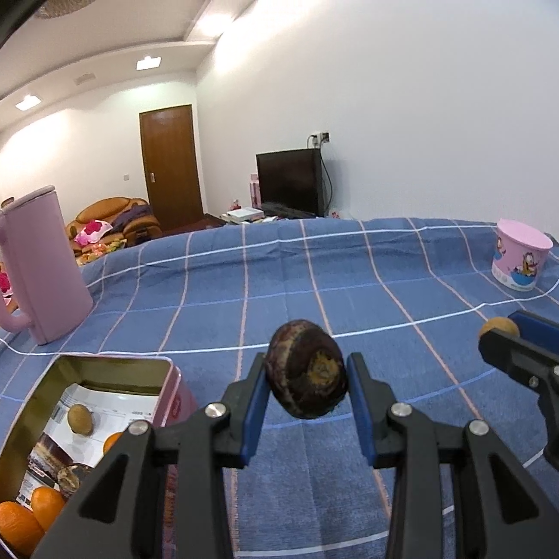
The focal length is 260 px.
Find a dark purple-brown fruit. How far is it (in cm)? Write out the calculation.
Pixel: (305, 374)
Endpoints: (286, 323), (324, 415)
Span in the image = sqrt((324 - 286)^2 + (415 - 323)^2) = 100 px
True span: about 4.2 cm
Depth = focal length * true span / span in the image = 260 * 4.2 / 100 = 10.9 cm
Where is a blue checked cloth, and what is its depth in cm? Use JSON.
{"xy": [359, 275], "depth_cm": 35.5}
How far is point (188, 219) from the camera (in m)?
3.955
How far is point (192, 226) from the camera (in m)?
3.865
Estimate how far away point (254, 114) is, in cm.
202.4
